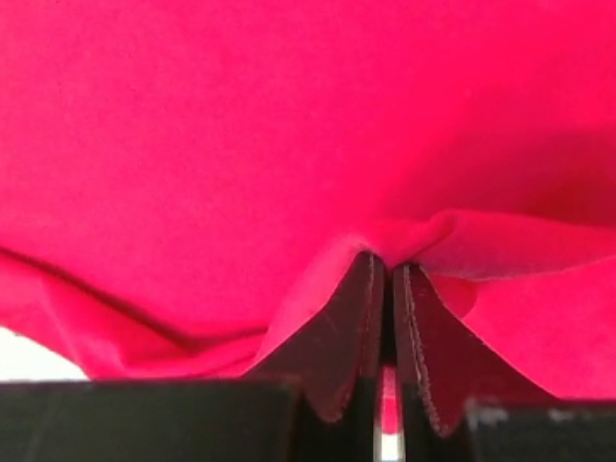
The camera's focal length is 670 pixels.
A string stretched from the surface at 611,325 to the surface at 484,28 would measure 10.9 cm.
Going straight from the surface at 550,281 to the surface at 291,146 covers 9.8 cm.
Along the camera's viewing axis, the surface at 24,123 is 27.8 cm out.
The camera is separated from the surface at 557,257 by 19.9 cm.
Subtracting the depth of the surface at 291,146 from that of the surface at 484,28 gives -4.8 cm.
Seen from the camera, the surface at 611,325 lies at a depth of 21.6 cm.
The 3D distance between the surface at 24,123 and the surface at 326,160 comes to 13.0 cm.
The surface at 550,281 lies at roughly 21.0 cm from the camera.
